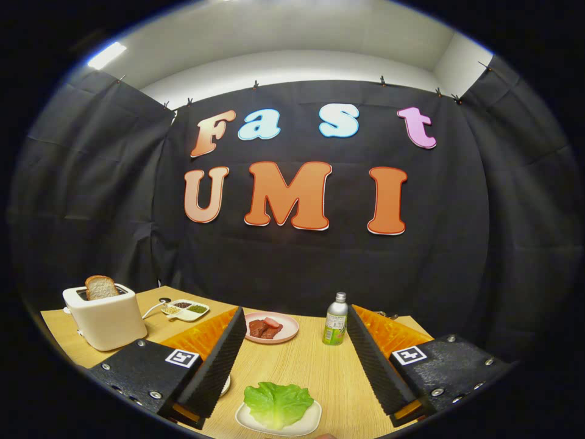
Operator: farther from camera: the pink plate at pixel (291,333) or the point at (228,271)?
Robot: the point at (228,271)
Operator: So is the divided condiment dish at pixel (185,310) further from the camera than 100 centimetres, would you say? Answer yes or no.
Robot: no
Operator: What's the range from the camera to the small bottle at pixel (336,319) in cm?
Robot: 43.5 centimetres
